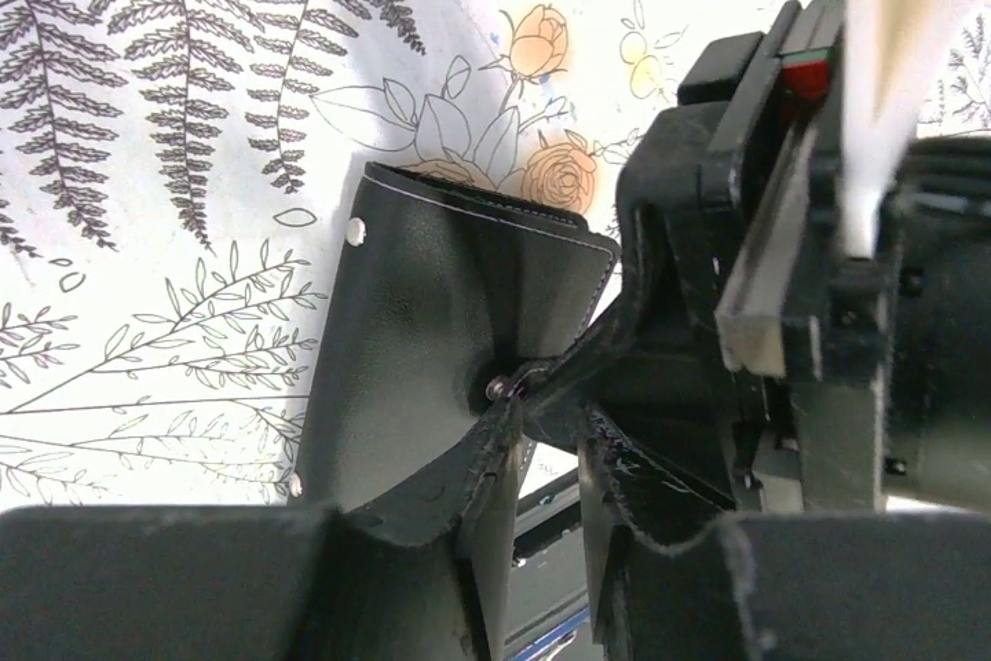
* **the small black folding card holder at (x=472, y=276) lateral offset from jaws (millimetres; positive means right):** -20
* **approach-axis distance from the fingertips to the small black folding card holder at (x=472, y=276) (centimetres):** 3.2
